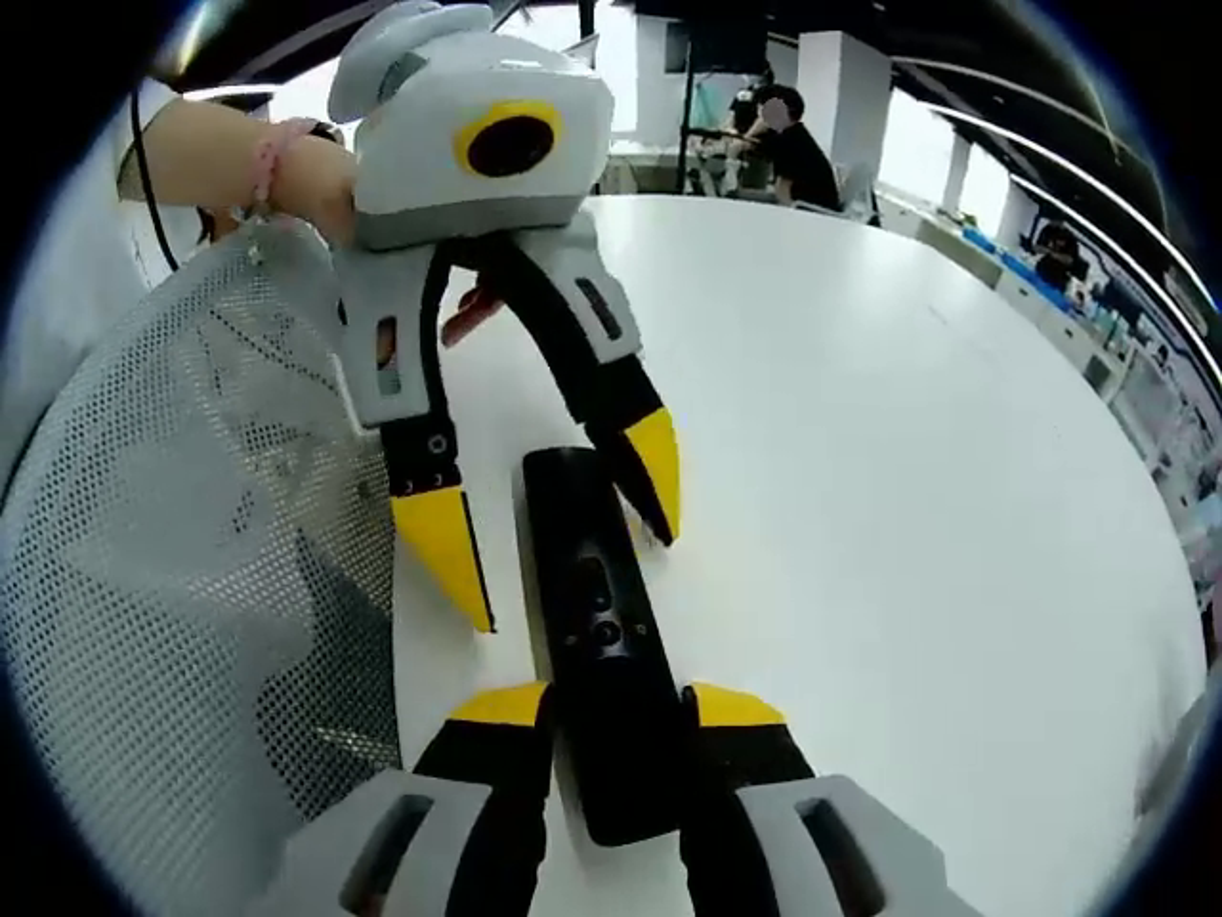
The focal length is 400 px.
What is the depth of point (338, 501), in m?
0.17
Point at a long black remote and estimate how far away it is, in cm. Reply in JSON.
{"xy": [617, 698], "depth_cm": 11.0}
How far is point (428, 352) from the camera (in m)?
0.11
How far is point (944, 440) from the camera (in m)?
0.21
